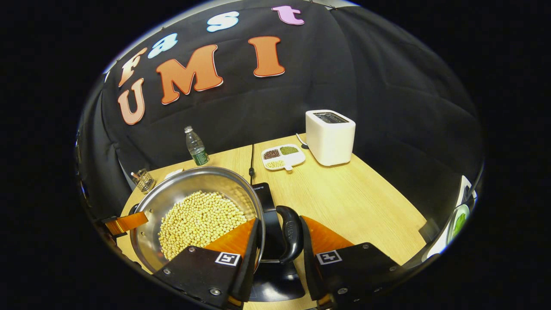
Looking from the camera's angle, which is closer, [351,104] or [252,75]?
[252,75]

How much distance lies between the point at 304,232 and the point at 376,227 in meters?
0.23

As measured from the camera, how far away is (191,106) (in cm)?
53.6

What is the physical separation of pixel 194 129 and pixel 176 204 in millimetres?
515

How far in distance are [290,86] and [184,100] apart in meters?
0.52

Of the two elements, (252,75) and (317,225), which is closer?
(317,225)

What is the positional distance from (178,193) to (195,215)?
0.07m

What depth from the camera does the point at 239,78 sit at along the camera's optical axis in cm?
51.5

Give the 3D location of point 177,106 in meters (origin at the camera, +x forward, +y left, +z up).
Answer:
(0.499, 0.487, 0.286)

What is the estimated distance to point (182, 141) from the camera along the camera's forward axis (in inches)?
23.40

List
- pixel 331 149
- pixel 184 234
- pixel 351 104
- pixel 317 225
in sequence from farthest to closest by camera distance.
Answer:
1. pixel 351 104
2. pixel 331 149
3. pixel 184 234
4. pixel 317 225

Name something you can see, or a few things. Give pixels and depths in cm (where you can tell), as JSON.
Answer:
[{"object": "pot", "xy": [198, 207], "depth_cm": 20.9}, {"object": "dark induction cooktop", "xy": [267, 202]}, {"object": "bench", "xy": [353, 198]}]

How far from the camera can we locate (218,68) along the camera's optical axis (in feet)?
1.52

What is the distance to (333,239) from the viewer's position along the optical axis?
8.7 cm

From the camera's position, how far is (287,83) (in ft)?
1.80

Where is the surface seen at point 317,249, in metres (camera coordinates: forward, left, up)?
(0.079, -0.032, -0.078)

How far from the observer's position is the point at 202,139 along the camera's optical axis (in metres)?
0.64

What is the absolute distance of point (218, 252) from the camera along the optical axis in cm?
6.3
